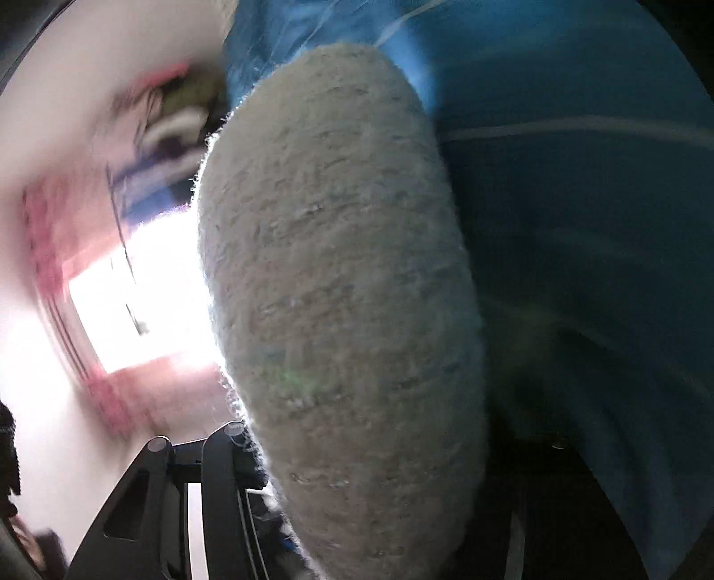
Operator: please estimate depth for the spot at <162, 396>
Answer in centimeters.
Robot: Approx. 186.0 cm
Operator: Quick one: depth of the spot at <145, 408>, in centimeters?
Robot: Approx. 179.4 cm
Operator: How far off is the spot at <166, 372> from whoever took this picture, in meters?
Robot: Approx. 1.864 m
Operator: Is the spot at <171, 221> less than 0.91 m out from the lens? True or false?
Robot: False
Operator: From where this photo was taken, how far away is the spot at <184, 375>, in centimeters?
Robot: Approx. 192.2 cm
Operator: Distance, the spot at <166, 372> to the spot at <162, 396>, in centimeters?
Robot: Approx. 24.6 cm
